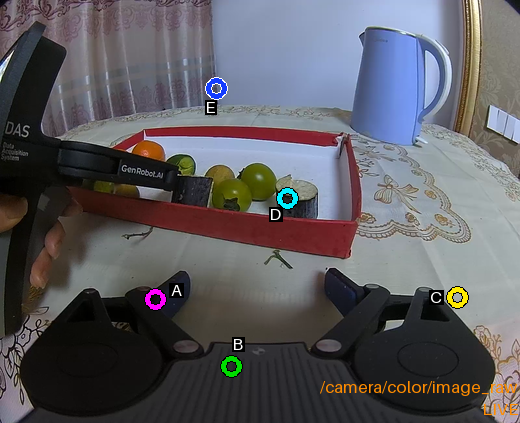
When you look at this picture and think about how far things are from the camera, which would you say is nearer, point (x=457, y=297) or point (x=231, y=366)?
Point (x=231, y=366).
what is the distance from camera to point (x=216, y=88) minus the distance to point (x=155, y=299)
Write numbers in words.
One hundred seventeen centimetres.
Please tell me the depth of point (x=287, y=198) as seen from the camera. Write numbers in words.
Nineteen centimetres.
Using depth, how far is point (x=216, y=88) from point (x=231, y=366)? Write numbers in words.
One hundred forty-six centimetres.
